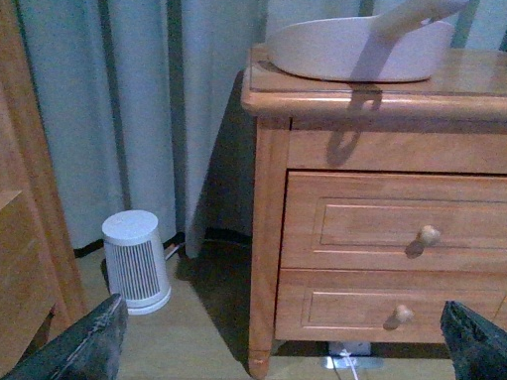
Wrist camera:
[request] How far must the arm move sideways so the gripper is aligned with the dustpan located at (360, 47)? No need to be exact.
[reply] right by 11 cm
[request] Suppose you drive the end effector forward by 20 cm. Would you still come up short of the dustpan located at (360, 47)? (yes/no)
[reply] yes
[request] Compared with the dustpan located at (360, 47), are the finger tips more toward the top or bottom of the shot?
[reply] bottom
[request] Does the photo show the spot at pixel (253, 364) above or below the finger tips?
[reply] below
